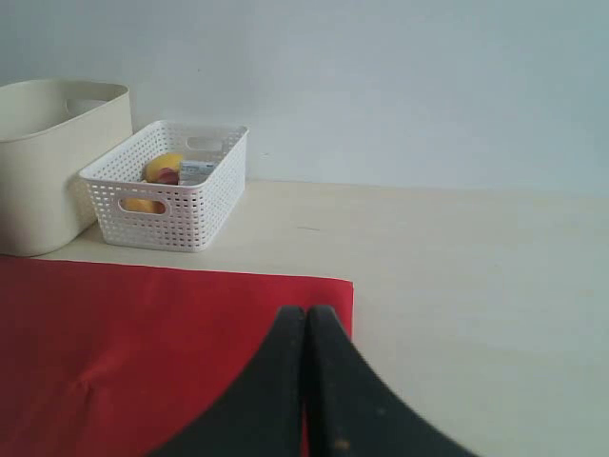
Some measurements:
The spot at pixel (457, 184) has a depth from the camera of 693 mm.
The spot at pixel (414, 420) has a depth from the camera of 70 mm.
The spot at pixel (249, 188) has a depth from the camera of 696 mm.
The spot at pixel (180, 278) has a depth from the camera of 476 mm.
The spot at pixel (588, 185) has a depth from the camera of 669 mm.
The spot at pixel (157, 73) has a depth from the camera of 664 mm.
